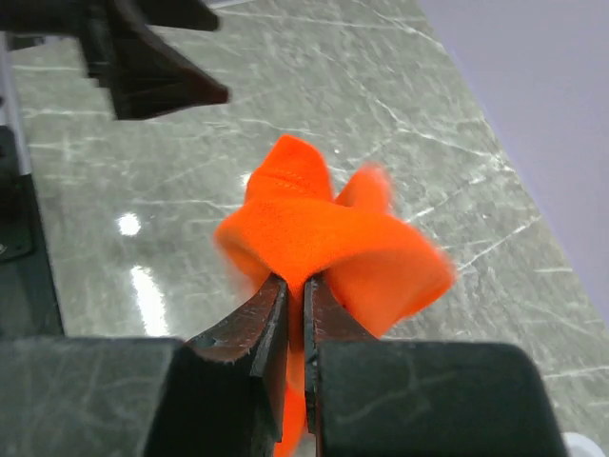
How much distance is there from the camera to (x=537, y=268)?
565 mm

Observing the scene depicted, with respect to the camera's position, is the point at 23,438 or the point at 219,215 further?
the point at 219,215

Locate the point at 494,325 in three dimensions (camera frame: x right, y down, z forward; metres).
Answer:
(0.260, 0.141, 0.530)

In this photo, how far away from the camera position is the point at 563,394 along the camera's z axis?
0.101 feet

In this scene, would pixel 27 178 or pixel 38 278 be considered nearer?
pixel 38 278

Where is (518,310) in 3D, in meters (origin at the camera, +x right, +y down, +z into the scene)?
(0.301, 0.123, 0.541)

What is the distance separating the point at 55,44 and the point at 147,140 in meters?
0.23

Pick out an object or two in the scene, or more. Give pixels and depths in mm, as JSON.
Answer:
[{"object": "orange t-shirt", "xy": [324, 238], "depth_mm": 143}]

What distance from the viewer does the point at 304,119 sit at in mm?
599

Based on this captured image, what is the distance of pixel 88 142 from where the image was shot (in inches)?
21.53

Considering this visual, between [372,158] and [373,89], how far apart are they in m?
0.13

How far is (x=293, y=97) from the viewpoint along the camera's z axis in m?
0.61

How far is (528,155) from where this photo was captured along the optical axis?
59.0 cm

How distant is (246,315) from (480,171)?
60.0 cm

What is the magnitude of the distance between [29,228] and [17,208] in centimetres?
3.5

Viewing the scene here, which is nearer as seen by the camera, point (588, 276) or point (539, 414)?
point (539, 414)

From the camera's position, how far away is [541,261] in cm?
56.9

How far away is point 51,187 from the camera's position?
1.707ft
